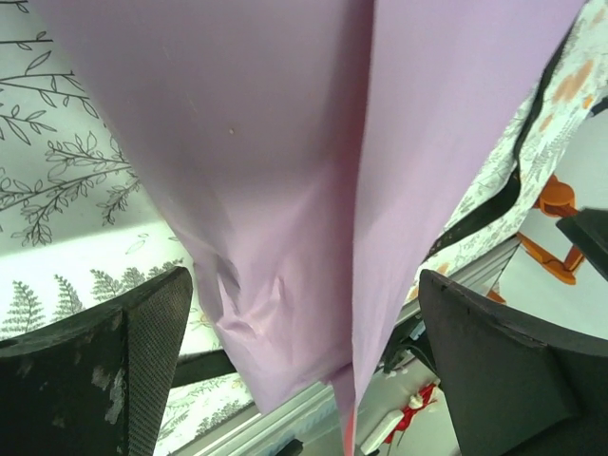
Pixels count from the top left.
Prompt: The paper at column 285, row 142 farther than the spot at pixel column 540, row 329 by (mm)?
Response: 66mm

Prompt: For this photo, is the spot at pixel column 223, row 235 or the spot at pixel column 542, row 96 closer to the camera?
Response: the spot at pixel column 223, row 235

Prompt: Checking: how far is the spot at pixel column 43, row 234 from my camera right now (mm)?
Response: 132mm

Prompt: Now determine: the spot at pixel column 256, row 302 or the spot at pixel column 390, row 344, which is farther from the camera?
Response: the spot at pixel column 390, row 344

Prompt: Next, the distance between the paper at column 285, row 142 and the spot at pixel column 223, row 235. In mm, please.
Response: 46mm

